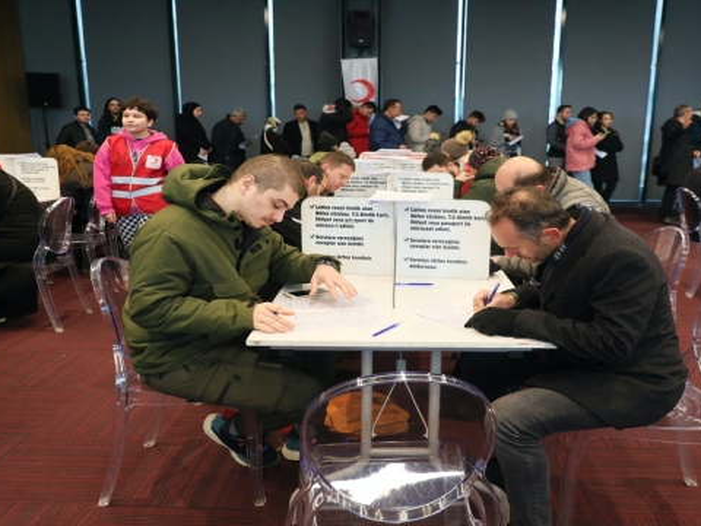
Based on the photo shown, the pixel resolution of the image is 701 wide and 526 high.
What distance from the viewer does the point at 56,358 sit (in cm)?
335

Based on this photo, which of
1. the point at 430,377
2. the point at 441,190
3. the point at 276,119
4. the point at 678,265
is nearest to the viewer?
the point at 430,377

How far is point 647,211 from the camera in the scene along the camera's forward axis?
27.4ft

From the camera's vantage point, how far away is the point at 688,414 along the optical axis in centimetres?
180

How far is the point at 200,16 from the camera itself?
8.83 meters

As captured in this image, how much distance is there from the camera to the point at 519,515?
5.32 feet

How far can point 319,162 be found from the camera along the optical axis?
3561 mm

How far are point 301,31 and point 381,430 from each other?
827 cm

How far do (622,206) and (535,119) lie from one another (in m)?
1.79

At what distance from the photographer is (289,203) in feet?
6.01

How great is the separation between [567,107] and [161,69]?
5.70 meters

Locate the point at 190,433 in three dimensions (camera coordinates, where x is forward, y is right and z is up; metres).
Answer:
(2.56, -0.65, -0.69)

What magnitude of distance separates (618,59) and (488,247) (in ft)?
24.7

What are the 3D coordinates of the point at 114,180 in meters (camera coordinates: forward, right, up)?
(3.86, -1.43, 0.50)

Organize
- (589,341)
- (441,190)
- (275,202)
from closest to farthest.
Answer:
(589,341) < (275,202) < (441,190)

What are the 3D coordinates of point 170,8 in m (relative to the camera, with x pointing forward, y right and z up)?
(8.83, -2.52, 3.57)

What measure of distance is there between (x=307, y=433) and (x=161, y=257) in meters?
0.71

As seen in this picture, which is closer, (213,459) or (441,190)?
(213,459)

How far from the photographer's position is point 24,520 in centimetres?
199

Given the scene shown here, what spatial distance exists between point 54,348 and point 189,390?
203 centimetres

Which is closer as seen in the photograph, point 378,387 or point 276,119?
point 378,387

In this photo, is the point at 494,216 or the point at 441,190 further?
the point at 441,190

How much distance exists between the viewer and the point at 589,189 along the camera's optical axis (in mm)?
2802
